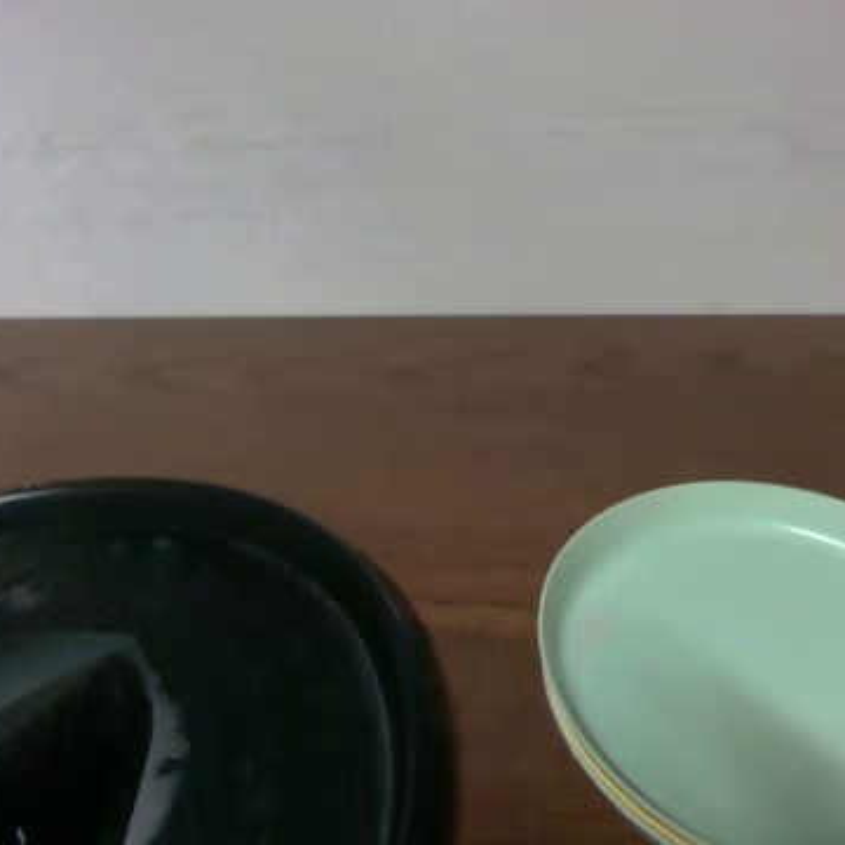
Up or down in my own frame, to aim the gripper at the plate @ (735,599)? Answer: Down
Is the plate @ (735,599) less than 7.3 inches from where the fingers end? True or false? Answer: False
